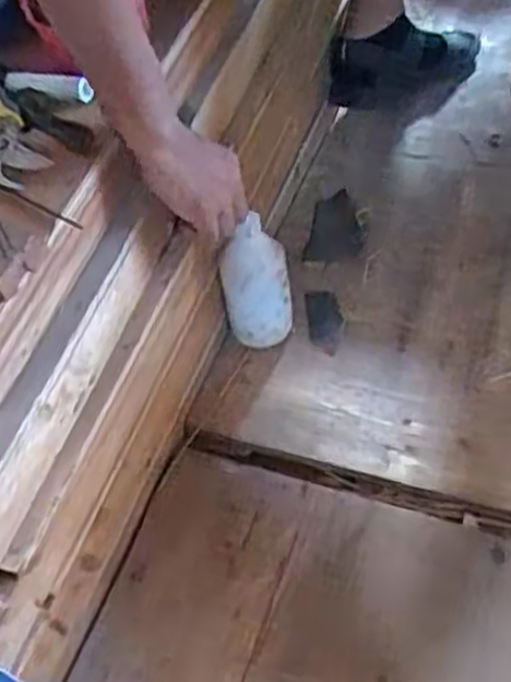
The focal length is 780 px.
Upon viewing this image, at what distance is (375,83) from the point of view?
1.178 meters

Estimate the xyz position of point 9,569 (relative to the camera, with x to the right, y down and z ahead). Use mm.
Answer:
(-189, 175, 616)

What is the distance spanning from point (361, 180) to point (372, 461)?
1.580 feet

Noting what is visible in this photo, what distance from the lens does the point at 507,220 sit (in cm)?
103.8

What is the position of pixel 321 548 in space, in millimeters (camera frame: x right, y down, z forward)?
(62, 194, 752)

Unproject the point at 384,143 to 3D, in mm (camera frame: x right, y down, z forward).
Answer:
(193, -294, 1149)

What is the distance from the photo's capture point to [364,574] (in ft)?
2.391

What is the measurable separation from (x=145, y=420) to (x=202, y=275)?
0.510 ft

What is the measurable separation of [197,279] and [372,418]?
0.235 meters

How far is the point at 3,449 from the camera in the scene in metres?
0.604

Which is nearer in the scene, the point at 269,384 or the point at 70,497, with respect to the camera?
the point at 70,497

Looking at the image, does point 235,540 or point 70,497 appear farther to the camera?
point 235,540

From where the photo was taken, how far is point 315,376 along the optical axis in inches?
34.38

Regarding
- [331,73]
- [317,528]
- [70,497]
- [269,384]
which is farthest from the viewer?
[331,73]

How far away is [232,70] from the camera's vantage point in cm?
102.9

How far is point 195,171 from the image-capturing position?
711 mm

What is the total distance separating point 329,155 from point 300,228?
12.5 centimetres

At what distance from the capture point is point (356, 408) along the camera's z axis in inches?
33.03

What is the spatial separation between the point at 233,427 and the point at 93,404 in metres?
0.205

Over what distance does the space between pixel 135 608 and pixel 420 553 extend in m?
0.269

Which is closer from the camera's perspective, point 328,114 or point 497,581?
point 497,581

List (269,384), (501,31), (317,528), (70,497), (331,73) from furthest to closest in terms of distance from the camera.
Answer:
(501,31), (331,73), (269,384), (317,528), (70,497)

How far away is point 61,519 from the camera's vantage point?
662 millimetres
